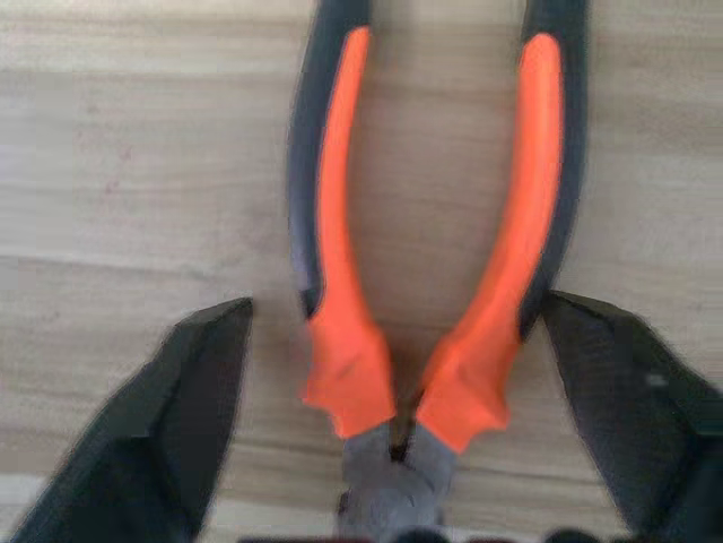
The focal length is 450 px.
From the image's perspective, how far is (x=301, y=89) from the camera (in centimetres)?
9.7

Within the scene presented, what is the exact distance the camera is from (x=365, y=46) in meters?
0.096

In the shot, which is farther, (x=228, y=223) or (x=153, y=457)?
(x=228, y=223)

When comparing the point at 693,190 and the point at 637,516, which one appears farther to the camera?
the point at 693,190

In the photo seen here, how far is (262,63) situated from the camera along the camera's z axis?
109 millimetres

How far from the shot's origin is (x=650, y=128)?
0.106 meters

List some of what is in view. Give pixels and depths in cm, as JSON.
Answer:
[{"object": "orange-and-black pliers", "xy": [511, 256], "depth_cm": 9.3}]

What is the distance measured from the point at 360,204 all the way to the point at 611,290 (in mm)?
65

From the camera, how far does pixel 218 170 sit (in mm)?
111

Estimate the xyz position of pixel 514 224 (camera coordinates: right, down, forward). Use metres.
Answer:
(0.034, -0.010, 0.094)

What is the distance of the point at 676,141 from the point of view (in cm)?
10.7

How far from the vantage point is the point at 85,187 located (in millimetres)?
112

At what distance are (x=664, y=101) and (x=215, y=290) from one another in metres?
0.120

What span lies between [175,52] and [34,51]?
3.7 centimetres

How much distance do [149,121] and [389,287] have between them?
73mm

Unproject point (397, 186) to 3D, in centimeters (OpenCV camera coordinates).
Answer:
(1.0, -2.1, 10.7)

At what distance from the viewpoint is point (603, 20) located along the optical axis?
0.346 ft
